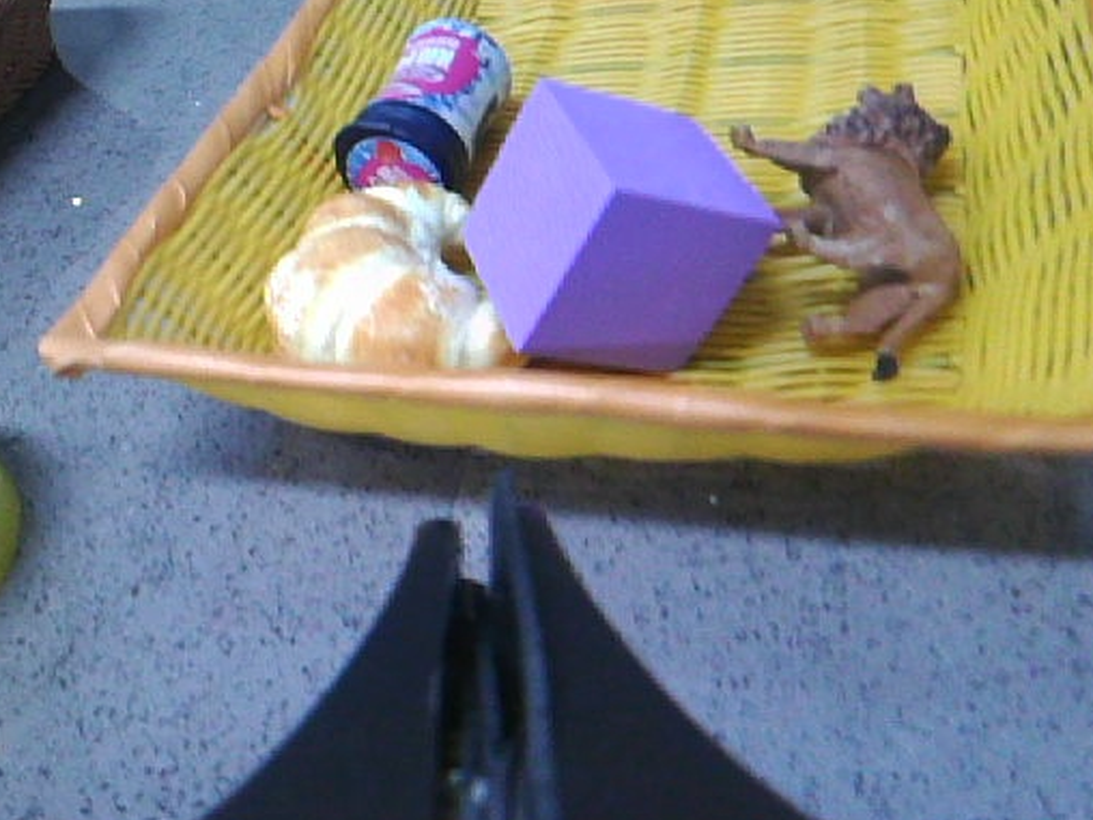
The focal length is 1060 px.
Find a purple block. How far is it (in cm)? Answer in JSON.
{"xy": [616, 229], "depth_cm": 27.9}
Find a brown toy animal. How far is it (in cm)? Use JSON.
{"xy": [870, 222], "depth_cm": 32.3}
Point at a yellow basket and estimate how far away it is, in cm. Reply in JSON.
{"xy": [999, 9], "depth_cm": 40.2}
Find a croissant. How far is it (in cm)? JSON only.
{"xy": [364, 293], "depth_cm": 31.0}
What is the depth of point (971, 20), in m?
0.426
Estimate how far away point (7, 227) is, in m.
0.480
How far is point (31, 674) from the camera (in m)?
0.301
